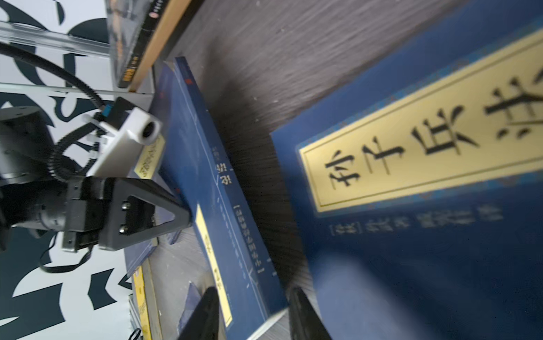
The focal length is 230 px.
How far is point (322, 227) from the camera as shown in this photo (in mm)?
114

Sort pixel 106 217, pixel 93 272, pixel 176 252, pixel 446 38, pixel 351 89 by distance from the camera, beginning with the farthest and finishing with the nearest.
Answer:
pixel 93 272 → pixel 176 252 → pixel 106 217 → pixel 351 89 → pixel 446 38

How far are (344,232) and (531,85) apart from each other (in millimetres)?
70

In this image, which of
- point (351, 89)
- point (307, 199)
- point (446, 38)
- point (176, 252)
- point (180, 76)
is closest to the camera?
point (446, 38)

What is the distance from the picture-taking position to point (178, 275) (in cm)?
32.2

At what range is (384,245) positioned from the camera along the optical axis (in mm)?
93

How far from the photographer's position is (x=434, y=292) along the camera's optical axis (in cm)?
8.3

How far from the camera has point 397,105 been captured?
85mm

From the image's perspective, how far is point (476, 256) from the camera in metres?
0.074

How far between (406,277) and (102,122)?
0.926 ft

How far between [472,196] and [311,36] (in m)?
0.097

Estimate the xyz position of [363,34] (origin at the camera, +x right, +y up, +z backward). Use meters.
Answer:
(0.039, 0.055, -0.104)

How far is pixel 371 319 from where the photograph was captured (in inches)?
3.91

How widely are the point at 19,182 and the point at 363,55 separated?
1.027 ft

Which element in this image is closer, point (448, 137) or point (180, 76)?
point (448, 137)

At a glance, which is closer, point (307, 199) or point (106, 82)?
point (307, 199)

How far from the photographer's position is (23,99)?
57.7cm

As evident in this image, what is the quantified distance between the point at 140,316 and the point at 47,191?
401 millimetres

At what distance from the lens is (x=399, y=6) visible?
93 millimetres

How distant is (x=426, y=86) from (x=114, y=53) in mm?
356

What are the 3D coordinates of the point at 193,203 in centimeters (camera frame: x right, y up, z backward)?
(-7.0, -2.7, -20.3)

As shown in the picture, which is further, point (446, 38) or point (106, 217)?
point (106, 217)

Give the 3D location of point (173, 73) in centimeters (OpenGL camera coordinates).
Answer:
(-9.7, 8.8, -22.0)
